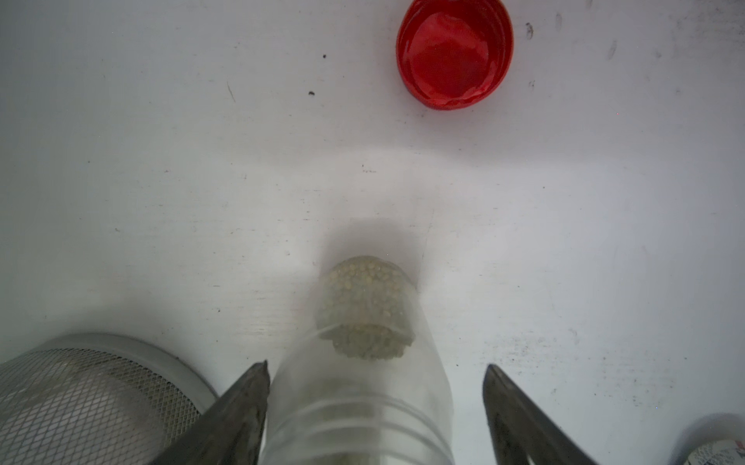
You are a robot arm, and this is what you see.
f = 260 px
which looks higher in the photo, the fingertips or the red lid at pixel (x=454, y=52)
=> The red lid at pixel (x=454, y=52).
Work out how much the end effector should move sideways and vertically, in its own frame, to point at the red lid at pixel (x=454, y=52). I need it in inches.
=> 1.8 in to the right, 4.2 in up.
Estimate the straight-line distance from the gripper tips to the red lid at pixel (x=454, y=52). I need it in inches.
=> 6.7 in.
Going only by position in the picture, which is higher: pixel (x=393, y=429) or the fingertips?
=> The fingertips.
